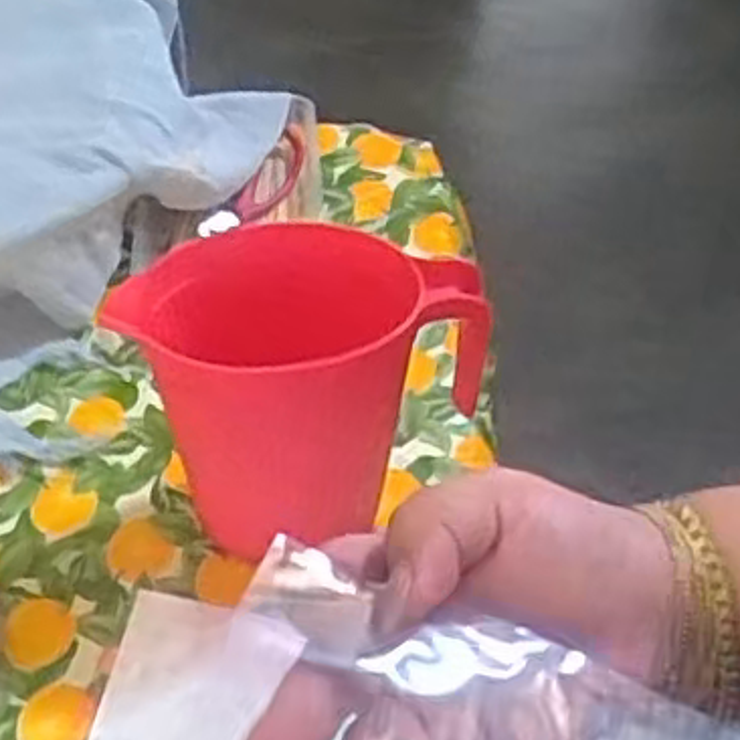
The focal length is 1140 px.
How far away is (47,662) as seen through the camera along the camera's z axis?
28.83 inches

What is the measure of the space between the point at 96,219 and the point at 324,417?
0.30 m

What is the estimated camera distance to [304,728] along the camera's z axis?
13.50 inches

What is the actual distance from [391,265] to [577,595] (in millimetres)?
304

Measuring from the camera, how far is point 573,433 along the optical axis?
175.6cm

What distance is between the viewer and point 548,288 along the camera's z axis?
1.73 metres

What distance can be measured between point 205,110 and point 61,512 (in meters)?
0.35

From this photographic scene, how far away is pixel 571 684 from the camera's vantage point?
14.23 inches

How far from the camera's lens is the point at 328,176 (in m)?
0.98

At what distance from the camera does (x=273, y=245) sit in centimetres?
64.8

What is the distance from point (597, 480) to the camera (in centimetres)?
180.2

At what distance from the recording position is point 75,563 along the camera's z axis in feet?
2.55

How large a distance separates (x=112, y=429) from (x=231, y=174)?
229 mm

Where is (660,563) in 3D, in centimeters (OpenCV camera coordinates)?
(8.9, 5.9, 37.8)

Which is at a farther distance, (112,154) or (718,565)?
(112,154)

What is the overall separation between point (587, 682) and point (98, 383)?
1.874 feet

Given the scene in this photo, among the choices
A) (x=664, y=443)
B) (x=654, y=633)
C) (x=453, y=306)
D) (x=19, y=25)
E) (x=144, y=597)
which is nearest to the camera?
(x=654, y=633)

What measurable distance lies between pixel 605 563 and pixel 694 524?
0.128 feet

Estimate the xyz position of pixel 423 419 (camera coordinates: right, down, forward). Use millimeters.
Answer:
(38, 35, 865)

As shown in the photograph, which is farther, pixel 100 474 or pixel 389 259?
pixel 100 474

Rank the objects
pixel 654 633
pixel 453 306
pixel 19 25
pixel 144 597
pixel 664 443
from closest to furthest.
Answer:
pixel 654 633
pixel 453 306
pixel 144 597
pixel 19 25
pixel 664 443

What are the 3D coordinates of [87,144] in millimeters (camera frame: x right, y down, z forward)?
(-209, -167, 822)

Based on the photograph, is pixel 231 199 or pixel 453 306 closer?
pixel 453 306
